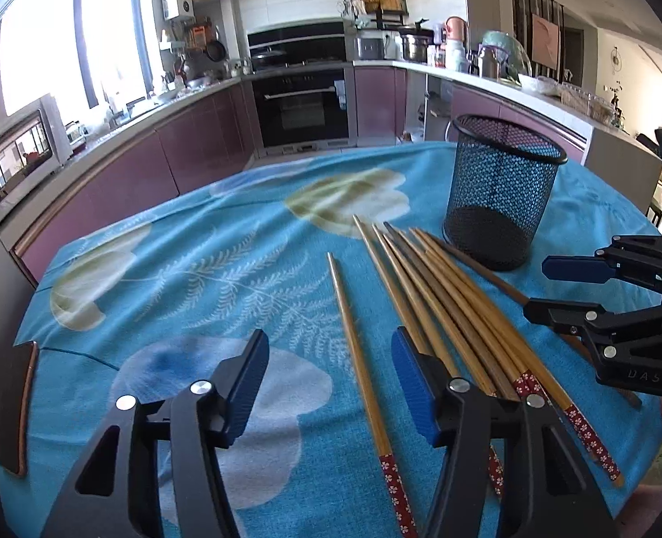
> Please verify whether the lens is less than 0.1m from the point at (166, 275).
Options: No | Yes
No
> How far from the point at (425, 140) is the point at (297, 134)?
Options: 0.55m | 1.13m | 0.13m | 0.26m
1.13m
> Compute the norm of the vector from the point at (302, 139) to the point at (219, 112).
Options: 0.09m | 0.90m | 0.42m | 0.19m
0.90m
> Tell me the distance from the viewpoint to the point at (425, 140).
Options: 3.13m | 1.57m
1.57m
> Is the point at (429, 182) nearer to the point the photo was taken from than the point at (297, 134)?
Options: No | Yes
Yes
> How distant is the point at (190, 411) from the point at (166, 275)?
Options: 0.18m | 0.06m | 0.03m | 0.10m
0.18m
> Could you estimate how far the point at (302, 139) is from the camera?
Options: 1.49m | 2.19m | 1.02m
2.19m
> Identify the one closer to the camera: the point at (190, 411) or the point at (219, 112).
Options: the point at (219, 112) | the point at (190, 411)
the point at (190, 411)
